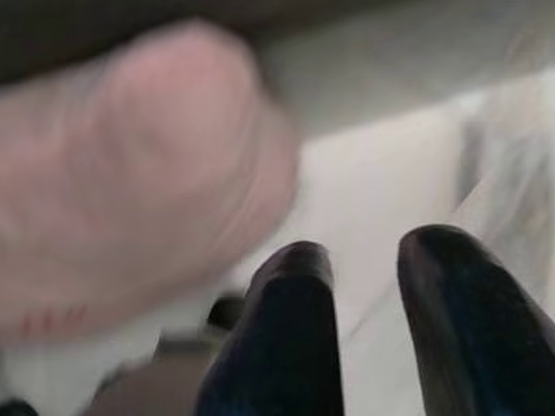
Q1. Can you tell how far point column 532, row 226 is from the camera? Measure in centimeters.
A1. About 69.2 centimeters from the camera.

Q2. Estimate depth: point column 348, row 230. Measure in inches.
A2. I'd estimate 27.0 inches.

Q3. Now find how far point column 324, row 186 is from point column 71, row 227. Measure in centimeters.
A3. Roughly 34.9 centimeters in a straight line.

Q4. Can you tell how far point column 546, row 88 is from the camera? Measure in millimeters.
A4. Looks like 737 millimeters.

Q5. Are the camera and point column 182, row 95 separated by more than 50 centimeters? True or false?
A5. false

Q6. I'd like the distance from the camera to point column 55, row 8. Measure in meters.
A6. Looks like 0.345 meters.

